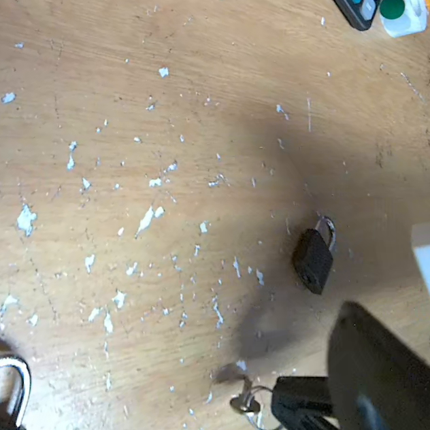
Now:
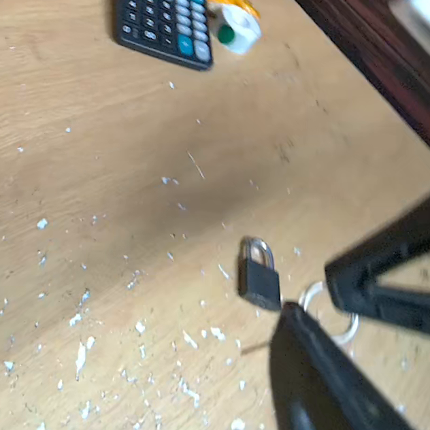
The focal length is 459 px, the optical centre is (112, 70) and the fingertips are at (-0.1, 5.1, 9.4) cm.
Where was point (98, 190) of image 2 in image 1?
[221, 75]
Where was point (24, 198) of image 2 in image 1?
[158, 36]
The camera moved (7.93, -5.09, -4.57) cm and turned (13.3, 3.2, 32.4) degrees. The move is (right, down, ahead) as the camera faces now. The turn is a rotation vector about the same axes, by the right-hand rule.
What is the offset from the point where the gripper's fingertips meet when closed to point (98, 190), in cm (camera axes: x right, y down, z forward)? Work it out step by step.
Same point in image 1: (221, 75)
Lens distortion: small
With the camera's turn undone = (221, 75) rotated by (-13.3, -3.2, -32.4) degrees = (212, 124)
Parallax in x = 212 - 98 = 114 px
Pixels from centre = 212 - 112 = 100 px
Depth = (focal length * move right - pixels from centre * move ahead) / parallax = (459 * 7.93 - 100 * (-4.57)) / 114 = (3639.87 - (-457)) / 114 = 4096.87 / 114 = 35.9 cm
Right of the camera ≈ -1.1 cm
Down from the camera ≈ 8.8 cm
From the fingertips = (right, down, depth) - fingertips = (-1.1, 8.8, 35.9) - (-0.1, 5.1, 9.4) = (-1.0, 3.7, 26.5) cm
Between the fingers? no
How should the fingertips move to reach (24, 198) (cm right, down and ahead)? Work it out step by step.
Same point in image 1: (158, 36)
Lens distortion: small
With the camera's turn undone = (158, 36) rotated by (-13.3, -3.2, -32.4) degrees = (138, 125)
Parallax in x = 138 - 24 = 114 px
Pixels from centre = 138 - 112 = 26 px
Depth = (focal length * move right - pixels from centre * move ahead) / parallax = (459 * 7.93 - 26 * (-4.57)) / 114 = (3639.87 - (-118.82)) / 114 = 3758.69 / 114 = 33.0 cm
Right of the camera ≈ -6.3 cm
Down from the camera ≈ 8.6 cm
From the fingertips = (right, down, depth) - fingertips = (-6.3, 8.6, 33.0) - (-0.1, 5.1, 9.4) = (-6.2, 3.5, 23.6) cm
Between the fingers? no
